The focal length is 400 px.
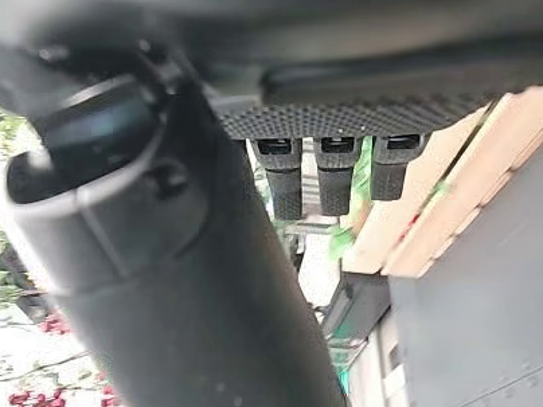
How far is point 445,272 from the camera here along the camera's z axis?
23.91 inches

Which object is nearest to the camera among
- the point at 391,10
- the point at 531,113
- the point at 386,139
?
the point at 391,10

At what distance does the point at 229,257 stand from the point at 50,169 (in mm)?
25

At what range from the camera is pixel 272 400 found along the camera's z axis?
66 mm

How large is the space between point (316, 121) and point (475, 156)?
40.7cm

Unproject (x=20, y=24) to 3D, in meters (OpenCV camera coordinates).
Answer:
(-0.028, -0.020, 0.050)

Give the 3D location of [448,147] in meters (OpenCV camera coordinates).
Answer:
(0.190, -0.061, 0.452)

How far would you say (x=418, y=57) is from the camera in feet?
0.17

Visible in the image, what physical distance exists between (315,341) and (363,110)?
0.04 m

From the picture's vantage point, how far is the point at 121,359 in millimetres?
58

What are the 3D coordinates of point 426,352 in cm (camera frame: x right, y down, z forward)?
(24.6, 23.4, 62.8)

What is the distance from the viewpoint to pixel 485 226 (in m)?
0.52

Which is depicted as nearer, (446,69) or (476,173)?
(446,69)

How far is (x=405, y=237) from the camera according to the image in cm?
57.1

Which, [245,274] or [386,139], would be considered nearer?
[245,274]

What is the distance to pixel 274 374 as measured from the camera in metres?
0.07

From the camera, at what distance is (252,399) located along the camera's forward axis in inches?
2.54

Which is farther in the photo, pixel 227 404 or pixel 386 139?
pixel 386 139

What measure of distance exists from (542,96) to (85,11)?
43.9cm

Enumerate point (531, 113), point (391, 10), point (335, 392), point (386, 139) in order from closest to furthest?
1. point (391, 10)
2. point (335, 392)
3. point (386, 139)
4. point (531, 113)

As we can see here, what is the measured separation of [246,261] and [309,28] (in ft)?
0.10

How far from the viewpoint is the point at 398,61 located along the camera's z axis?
5.1 centimetres

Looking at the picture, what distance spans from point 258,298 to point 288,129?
3.8 cm
